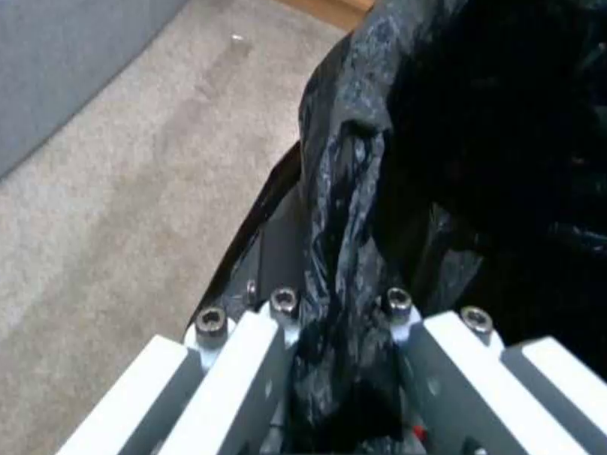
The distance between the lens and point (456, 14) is 154 mm.
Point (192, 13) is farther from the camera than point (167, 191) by 259 mm.
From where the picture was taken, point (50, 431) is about 348 mm away.
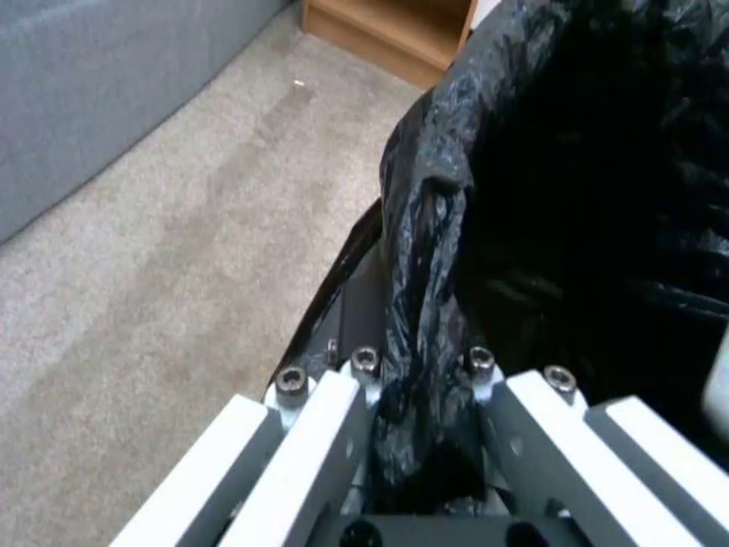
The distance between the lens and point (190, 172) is 580 mm.
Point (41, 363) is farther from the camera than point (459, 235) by 279 mm.
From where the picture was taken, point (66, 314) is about 417 mm away.
